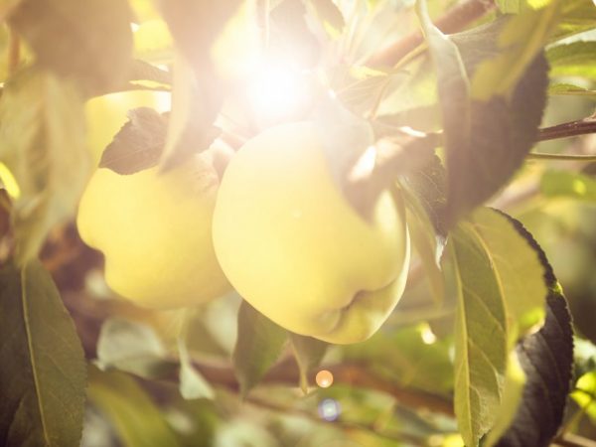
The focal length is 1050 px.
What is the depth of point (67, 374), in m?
0.448
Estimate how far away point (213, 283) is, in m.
0.450
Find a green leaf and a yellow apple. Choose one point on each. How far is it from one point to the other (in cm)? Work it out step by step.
Green leaf: at (492, 129), depth ≈ 34.4 cm
Yellow apple: at (308, 239), depth ≈ 37.7 cm
Difference across the image ≈ 7.0 cm
Depth difference = 37.7 - 34.4 = 3.3 cm
Distance = sqrt(difference across the image^2 + depth difference^2) = sqrt(7.0^2 + 3.3^2) = 7.7 cm
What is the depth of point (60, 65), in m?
0.315
